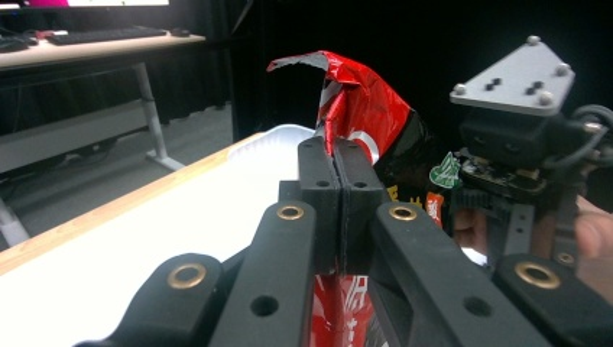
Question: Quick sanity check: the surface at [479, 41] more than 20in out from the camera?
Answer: yep

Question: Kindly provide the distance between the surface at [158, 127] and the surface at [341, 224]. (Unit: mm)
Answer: That's roughly 1884mm.

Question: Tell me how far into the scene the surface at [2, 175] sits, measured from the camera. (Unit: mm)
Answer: 1665mm, roughly.

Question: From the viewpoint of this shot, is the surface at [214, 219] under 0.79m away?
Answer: yep

